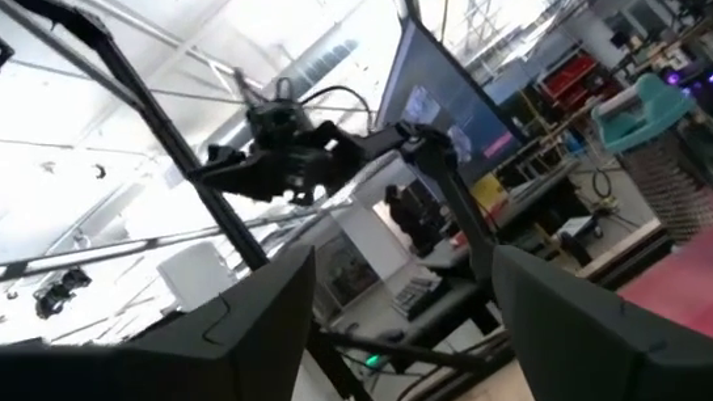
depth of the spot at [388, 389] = 90.2 centimeters.
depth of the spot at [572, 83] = 518.7 centimeters.
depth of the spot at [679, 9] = 446.1 centimeters.
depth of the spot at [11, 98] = 304.0 centimeters.
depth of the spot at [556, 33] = 527.5 centimeters.
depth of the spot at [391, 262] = 488.1 centimeters.
